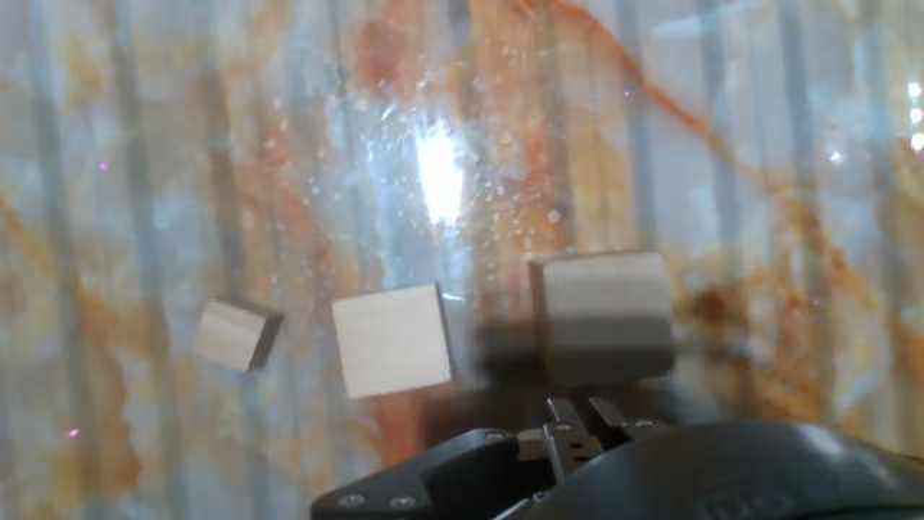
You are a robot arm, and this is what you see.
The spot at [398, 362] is 4.8 centimetres above the table.
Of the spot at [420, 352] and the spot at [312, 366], the spot at [420, 352] is higher.
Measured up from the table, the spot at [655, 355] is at 6.1 centimetres.
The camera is 35.9 centimetres above the table.
